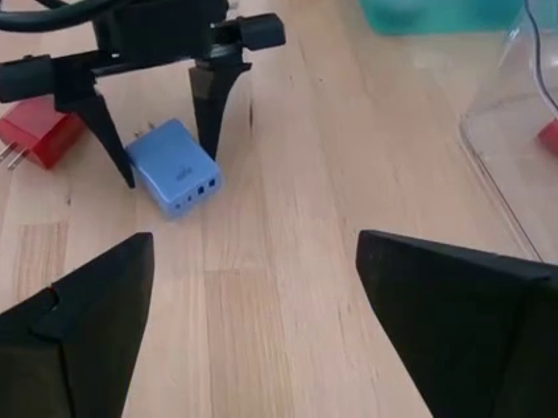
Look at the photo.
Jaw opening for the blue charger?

Approx. 0.046 metres.

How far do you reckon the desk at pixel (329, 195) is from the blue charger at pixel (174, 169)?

Approx. 0.112 metres.

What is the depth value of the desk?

Approx. 0.308 metres.

